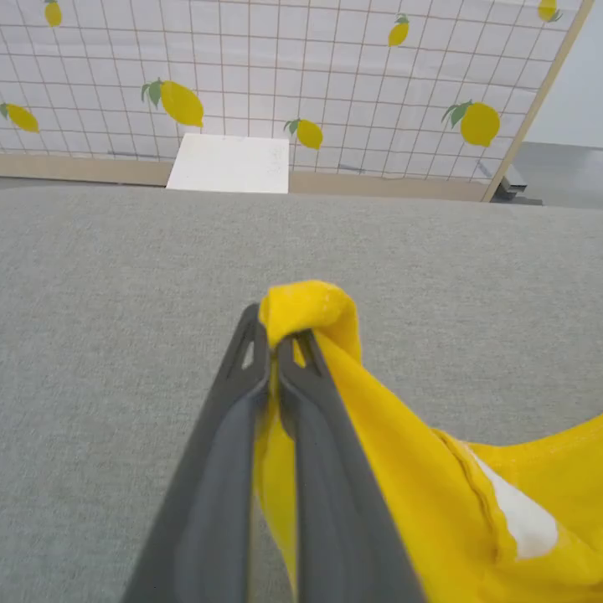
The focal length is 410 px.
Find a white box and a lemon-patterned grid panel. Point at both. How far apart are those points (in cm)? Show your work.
White box: pixel (230, 163), depth ≈ 78.2 cm
Lemon-patterned grid panel: pixel (227, 75), depth ≈ 74.9 cm
Gap in the image plane ≈ 15.2 cm
Depth gap = 78.2 − 74.9 = 3.3 cm
Distance = √(gap in the image plane² + depth gap²) = √(15.2² + 3.3²) = 15.6 cm
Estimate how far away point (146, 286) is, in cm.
29.1
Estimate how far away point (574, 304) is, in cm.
28.7
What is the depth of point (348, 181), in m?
0.903
